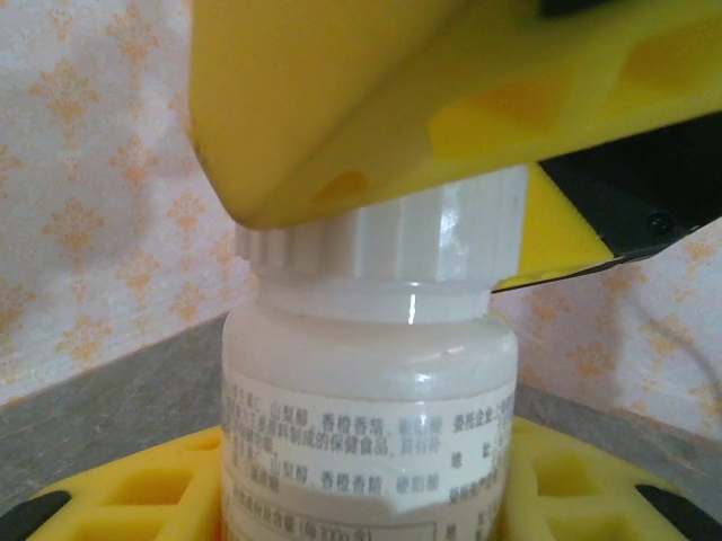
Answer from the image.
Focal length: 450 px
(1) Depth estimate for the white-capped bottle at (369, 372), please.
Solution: 5.4 cm.
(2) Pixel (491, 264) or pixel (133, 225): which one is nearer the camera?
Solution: Pixel (491, 264).
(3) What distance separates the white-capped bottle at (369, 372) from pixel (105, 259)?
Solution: 50.3 cm.
